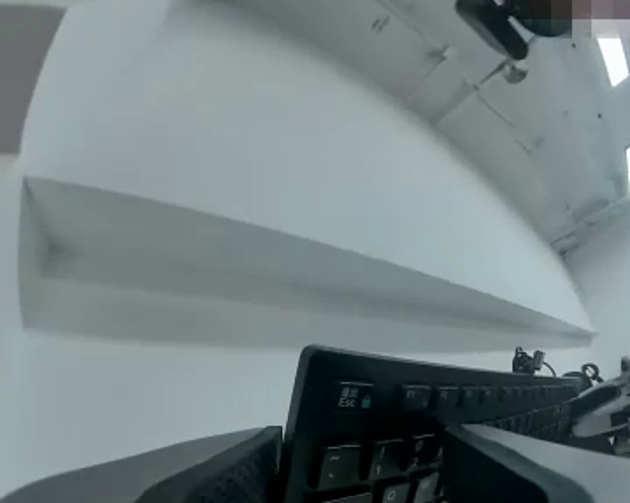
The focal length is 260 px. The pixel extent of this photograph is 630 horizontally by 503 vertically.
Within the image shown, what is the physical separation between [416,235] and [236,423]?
23.73 inches

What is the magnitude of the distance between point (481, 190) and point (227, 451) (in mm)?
2009

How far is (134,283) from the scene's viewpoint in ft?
1.41

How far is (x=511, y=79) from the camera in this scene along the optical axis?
4.659ft

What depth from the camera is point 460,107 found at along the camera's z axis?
178.6cm

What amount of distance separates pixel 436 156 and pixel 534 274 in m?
0.97

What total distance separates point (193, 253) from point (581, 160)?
12.817 ft

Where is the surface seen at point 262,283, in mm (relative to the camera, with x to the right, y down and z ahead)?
(-109, 63, 548)

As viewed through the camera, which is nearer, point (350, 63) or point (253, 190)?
point (253, 190)

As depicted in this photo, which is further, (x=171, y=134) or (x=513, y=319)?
(x=513, y=319)

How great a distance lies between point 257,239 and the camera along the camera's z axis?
1.471 ft

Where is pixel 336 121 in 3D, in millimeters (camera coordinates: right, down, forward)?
(57, -420, 834)

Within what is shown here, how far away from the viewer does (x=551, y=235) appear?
10.100 ft

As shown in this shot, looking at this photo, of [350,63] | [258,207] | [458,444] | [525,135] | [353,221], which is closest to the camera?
[458,444]

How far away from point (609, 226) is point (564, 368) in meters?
3.69

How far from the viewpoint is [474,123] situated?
189.1 centimetres

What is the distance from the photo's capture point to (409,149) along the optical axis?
44.00 inches

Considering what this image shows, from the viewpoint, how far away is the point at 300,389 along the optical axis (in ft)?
0.23

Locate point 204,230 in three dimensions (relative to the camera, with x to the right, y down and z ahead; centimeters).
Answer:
(-17.3, -3.5, 41.7)

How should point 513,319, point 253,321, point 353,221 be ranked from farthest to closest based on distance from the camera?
point 513,319 → point 353,221 → point 253,321

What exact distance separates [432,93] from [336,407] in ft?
7.26

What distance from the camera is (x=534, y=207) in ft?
8.73

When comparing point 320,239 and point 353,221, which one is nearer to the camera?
point 320,239
